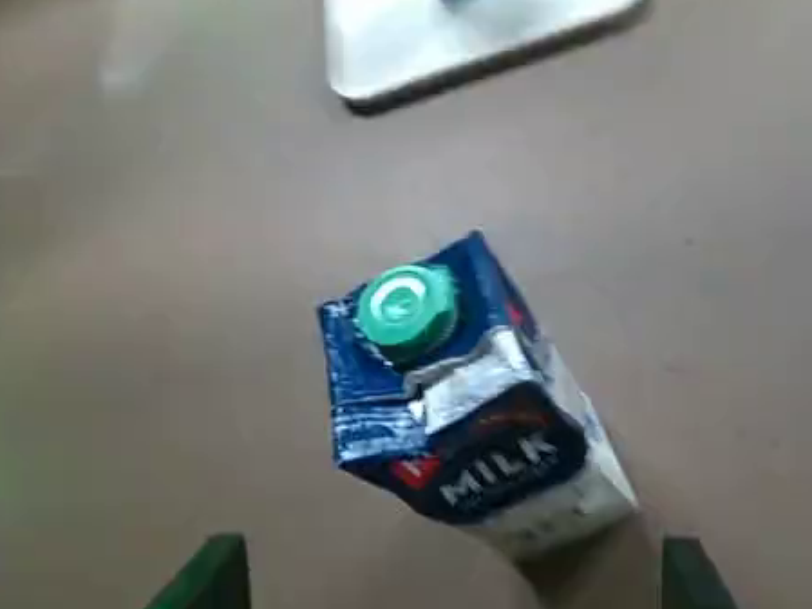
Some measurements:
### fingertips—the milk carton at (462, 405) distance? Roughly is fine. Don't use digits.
six centimetres

